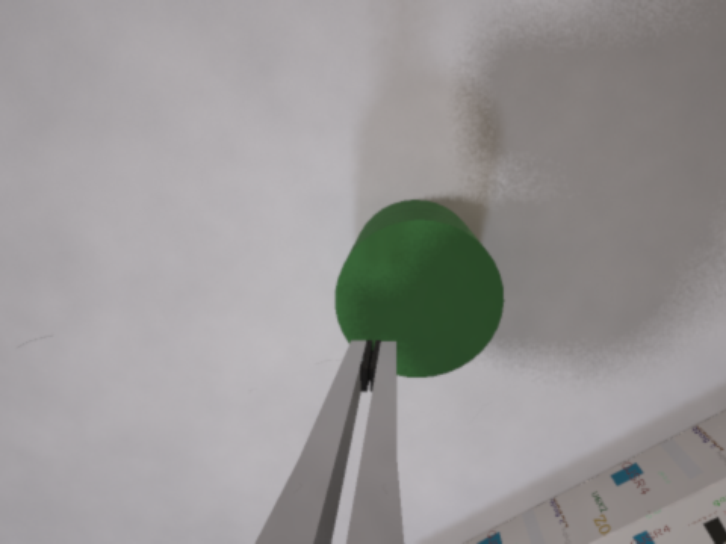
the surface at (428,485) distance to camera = 227 mm
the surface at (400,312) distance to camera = 138 mm
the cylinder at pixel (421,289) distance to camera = 134 mm
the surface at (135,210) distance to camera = 195 mm
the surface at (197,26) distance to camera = 169 mm
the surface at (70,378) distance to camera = 226 mm
